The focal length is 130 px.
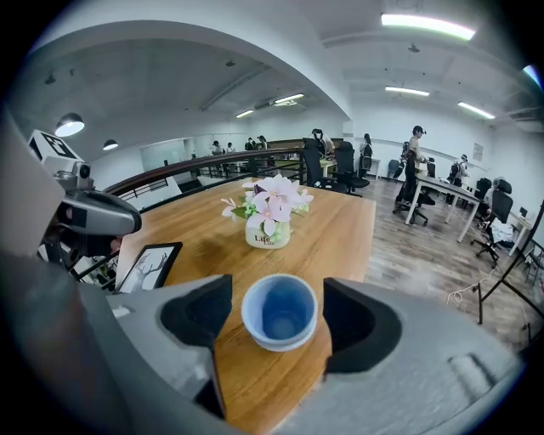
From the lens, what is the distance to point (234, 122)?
533.8cm

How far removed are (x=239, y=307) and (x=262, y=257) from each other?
0.131m

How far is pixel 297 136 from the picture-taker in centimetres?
512.5

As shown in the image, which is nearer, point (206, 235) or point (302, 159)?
point (206, 235)

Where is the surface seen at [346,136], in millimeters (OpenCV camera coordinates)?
(2776, -3079, 4159)

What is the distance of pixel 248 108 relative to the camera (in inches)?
190.75

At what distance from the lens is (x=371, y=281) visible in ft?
3.066

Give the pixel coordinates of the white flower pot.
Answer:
(263, 237)

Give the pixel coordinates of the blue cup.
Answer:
(279, 311)

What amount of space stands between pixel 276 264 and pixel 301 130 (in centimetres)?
608.4

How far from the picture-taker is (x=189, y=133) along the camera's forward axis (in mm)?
4215

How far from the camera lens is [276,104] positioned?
163.34 inches

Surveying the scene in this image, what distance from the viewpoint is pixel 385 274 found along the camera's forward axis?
961 mm

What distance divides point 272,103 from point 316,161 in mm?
4319

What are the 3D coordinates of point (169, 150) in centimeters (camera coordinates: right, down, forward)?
(-408.4, -254.3, 390.8)

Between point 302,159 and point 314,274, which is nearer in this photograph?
point 314,274

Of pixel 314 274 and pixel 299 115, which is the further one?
pixel 299 115

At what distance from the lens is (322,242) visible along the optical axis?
35.0 centimetres

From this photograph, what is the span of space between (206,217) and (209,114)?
649.6 centimetres
